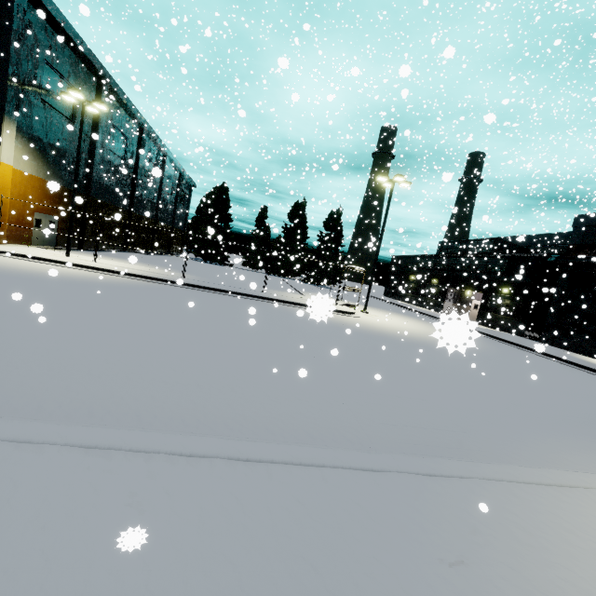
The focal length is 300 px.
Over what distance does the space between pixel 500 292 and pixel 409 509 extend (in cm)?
3384

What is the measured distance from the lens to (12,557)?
2053 mm

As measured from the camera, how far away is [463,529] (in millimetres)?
3092

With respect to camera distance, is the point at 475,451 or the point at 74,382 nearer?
the point at 74,382

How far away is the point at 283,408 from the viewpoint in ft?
17.9

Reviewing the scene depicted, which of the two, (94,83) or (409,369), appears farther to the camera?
(94,83)

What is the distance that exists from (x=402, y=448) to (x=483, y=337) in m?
21.8

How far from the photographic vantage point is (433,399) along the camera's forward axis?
24.6 feet

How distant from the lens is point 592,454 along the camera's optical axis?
612 centimetres

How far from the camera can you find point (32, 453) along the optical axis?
9.75 ft

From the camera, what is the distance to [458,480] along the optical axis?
390 cm

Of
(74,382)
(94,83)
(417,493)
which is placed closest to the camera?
(417,493)

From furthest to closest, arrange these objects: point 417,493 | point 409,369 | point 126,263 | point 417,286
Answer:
point 417,286 > point 126,263 > point 409,369 > point 417,493

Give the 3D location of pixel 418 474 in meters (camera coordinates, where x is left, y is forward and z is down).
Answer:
(-1.56, 3.86, 2.29)

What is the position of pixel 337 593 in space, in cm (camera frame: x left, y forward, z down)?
(-30, 222, 221)

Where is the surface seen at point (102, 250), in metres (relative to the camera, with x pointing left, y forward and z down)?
(20.76, 31.70, -5.00)

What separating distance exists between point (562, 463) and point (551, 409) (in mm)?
3879

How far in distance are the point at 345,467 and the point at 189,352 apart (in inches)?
195

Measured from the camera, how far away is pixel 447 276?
129 ft

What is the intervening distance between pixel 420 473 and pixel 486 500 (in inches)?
29.9

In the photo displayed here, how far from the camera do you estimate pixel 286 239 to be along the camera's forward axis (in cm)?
5041

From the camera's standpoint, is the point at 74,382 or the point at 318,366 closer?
the point at 74,382

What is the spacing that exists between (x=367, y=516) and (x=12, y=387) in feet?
17.2
